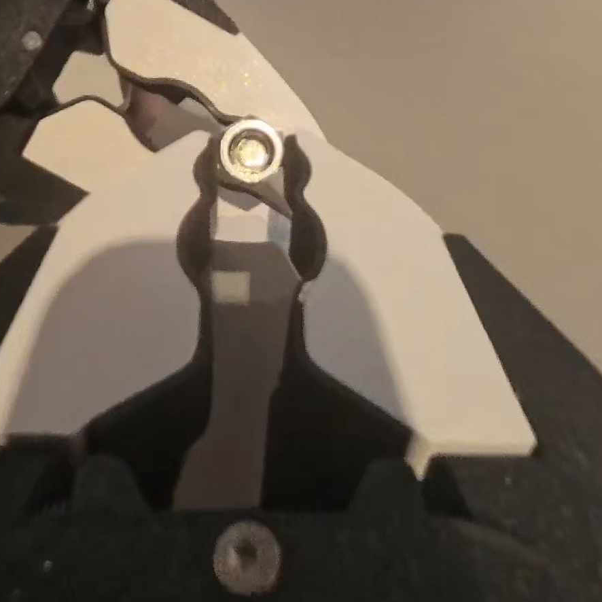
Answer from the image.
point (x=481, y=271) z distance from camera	9.1 cm.
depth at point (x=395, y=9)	32.2 cm.
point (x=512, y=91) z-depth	30.4 cm.
